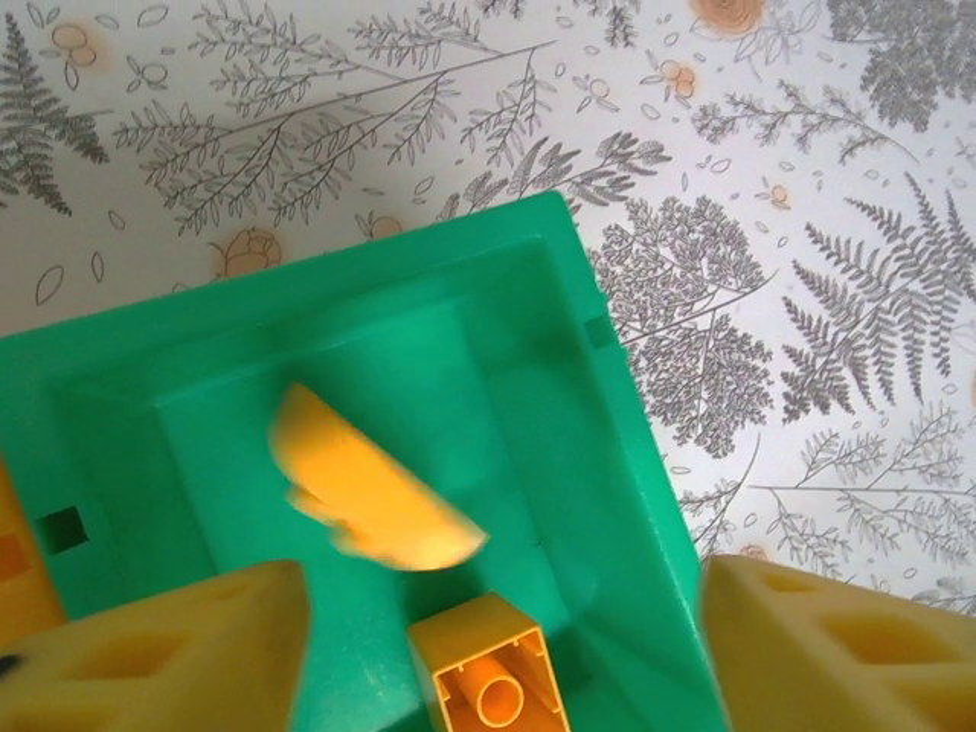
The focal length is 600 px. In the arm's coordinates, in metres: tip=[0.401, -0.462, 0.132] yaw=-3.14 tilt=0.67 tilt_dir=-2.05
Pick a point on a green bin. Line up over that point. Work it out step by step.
Green bin: at (580, 351)
Where the gripper would land: (416, 531)
Offset right in the image ≈ 0.031 m
Offset up in the image ≈ 0.043 m
Image right, in the arm's axes = (cos(yaw), sin(yaw)) = (cos(-3.14), sin(-3.14)) = (-1.000, -0.002)
Image up, in the arm's axes = (-sin(yaw), cos(yaw)) = (0.002, -1.000)
Move = offset right × image right + offset up × image up = 0.031 × (-1.000, -0.002) + 0.043 × (0.002, -1.000) = (-0.031, -0.043) m
Target = tip + move = (0.401, -0.462) + (-0.031, -0.043) = (0.370, -0.505) m
Distance to move = √((-0.031)² + (-0.043)²) = 0.053 m
Lined up before the move (within 0.02 m)? 0.053 ≥ 0.02, so no
